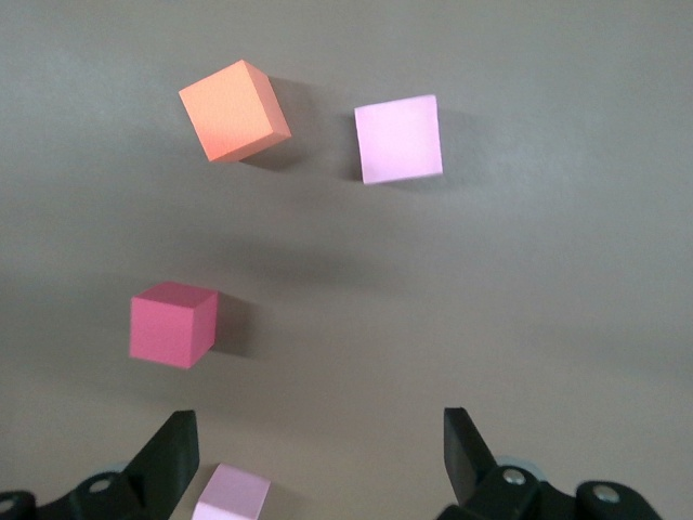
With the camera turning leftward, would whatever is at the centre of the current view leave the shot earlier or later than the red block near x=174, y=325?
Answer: earlier
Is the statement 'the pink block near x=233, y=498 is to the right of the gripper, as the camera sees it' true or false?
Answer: false
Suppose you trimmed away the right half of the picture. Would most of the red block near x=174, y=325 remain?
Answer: yes
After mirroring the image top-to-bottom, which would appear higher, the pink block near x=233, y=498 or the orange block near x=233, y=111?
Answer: the pink block
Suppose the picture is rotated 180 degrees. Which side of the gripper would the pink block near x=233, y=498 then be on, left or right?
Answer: right
